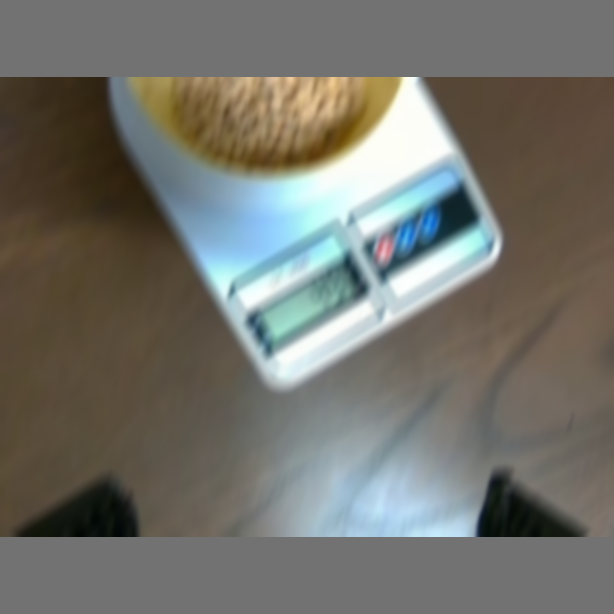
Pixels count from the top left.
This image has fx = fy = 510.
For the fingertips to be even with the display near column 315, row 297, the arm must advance 0.18 metres.
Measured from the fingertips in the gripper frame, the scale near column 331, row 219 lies 0.01 metres to the right, 0.01 metres up and 0.20 metres forward.
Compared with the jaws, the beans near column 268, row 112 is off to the left.
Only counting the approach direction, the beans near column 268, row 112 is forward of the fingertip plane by 0.18 metres.
